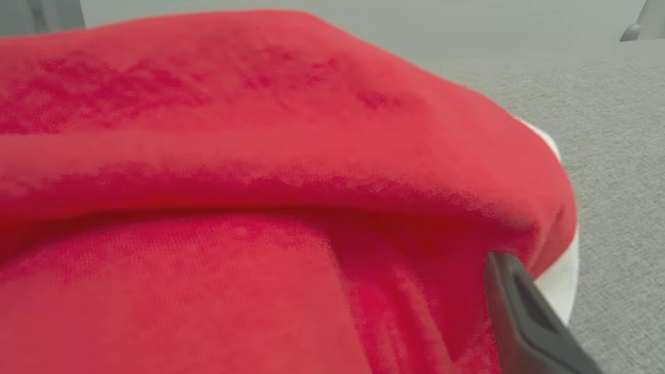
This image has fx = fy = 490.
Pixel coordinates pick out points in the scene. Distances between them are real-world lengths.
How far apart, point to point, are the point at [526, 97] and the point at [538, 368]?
22.2cm

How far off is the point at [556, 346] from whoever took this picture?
7.6cm

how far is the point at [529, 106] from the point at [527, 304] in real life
19.6cm

